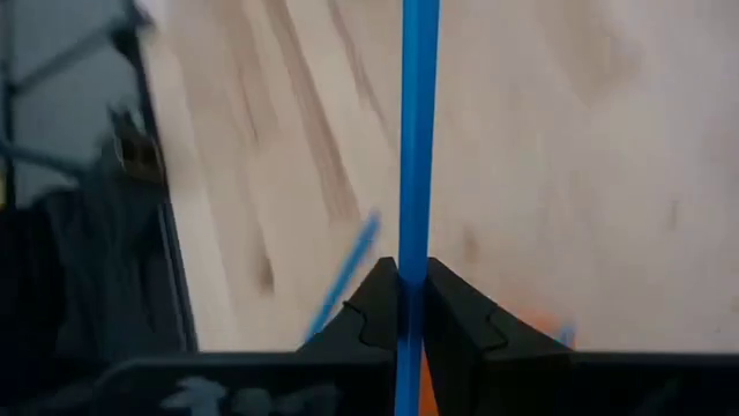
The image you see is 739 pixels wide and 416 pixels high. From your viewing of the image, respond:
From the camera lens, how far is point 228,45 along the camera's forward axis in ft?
1.36

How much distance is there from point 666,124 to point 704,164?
36 millimetres

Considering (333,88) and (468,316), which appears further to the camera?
(333,88)

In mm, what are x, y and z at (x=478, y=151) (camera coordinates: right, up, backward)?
(85, 45, -297)

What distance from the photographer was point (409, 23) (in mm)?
75

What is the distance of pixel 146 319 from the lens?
0.53 meters

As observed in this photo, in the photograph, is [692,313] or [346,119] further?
[346,119]

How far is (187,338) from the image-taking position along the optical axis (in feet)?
1.13

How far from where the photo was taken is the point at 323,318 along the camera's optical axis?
30.7cm

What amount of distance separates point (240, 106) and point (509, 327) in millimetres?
385

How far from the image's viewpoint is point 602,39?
0.28 metres

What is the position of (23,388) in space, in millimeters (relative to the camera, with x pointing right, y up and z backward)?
(-546, -282, -577)

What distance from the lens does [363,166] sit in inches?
12.86

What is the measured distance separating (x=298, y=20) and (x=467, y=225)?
281 mm

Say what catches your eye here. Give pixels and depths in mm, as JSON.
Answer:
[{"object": "blue pen", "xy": [417, 138], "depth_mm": 80}]

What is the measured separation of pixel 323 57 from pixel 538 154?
22.4cm

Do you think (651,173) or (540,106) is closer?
(651,173)

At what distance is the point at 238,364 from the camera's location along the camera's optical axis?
0.03 meters
